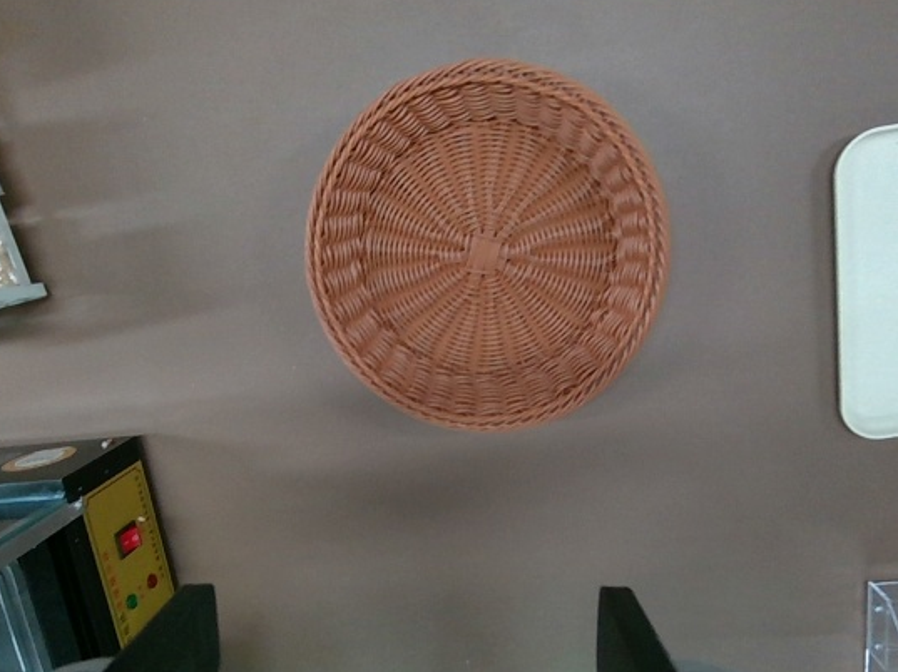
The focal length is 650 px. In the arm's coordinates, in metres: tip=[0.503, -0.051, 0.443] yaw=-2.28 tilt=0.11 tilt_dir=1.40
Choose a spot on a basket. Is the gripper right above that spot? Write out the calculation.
Basket: pixel (362, 336)
Where the gripper would land: (491, 340)
Error right in the image ≈ -0.112 m
Error up in the image ≈ 0.006 m
Image right, in the arm's axes = (cos(yaw), sin(yaw)) = (cos(-2.28), sin(-2.28)) = (-0.651, -0.759)
Image up, in the arm's axes = (-sin(yaw), cos(yaw)) = (0.759, -0.651)
Move = error right × image right + error up × image up = -0.112 × (-0.651, -0.759) + 0.006 × (0.759, -0.651) = (0.077, 0.081) m
Target = tip + move = (0.503, -0.051) + (0.077, 0.081) = (0.580, 0.030) m
Distance to move = √(0.077² + 0.081²) = 0.112 m
Lined up (within 0.02 m)? 0.112 ≥ 0.02, so no
